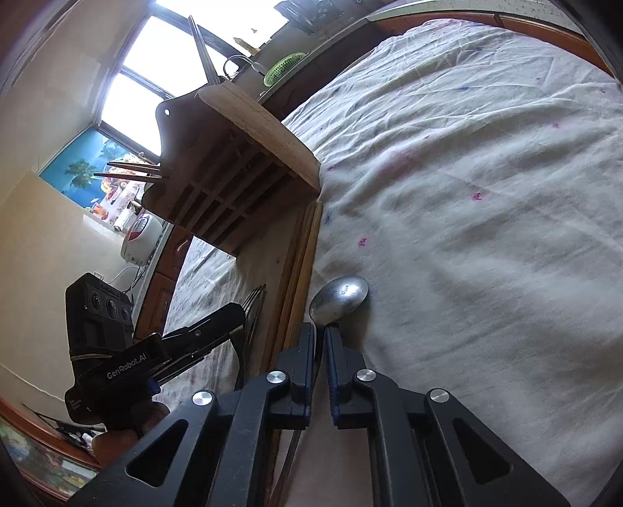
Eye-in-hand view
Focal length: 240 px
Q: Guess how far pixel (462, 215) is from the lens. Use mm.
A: about 101 mm
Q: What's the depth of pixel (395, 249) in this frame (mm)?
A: about 123 mm
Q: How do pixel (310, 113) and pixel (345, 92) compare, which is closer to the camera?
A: pixel (345, 92)
